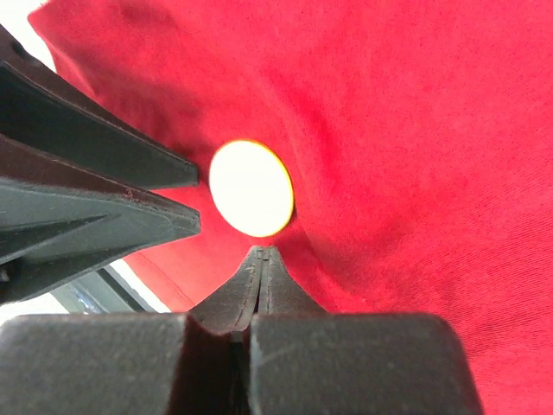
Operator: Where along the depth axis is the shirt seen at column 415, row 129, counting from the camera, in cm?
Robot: about 10.6 centimetres
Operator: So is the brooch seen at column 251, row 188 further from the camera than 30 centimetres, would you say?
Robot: no
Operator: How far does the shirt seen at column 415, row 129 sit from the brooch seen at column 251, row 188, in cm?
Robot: about 6.9 centimetres
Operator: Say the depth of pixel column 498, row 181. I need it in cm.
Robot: about 10.0 centimetres
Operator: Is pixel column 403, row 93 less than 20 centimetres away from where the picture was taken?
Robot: yes
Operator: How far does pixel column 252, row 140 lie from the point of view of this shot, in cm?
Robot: about 13.9 centimetres
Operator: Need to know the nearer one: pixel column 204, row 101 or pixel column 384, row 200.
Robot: pixel column 384, row 200
